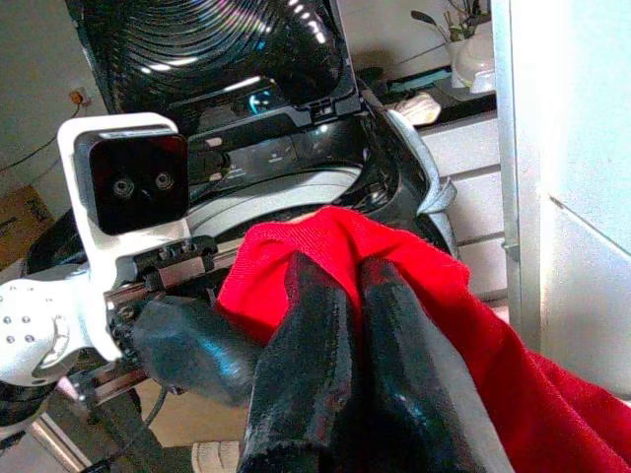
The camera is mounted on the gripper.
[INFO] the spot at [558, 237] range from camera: 0.30 m
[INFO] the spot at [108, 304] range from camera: 0.15 m
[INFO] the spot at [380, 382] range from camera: 0.06 m
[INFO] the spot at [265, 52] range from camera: 0.64 m
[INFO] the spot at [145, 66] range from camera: 0.66 m
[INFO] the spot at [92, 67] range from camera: 0.68 m
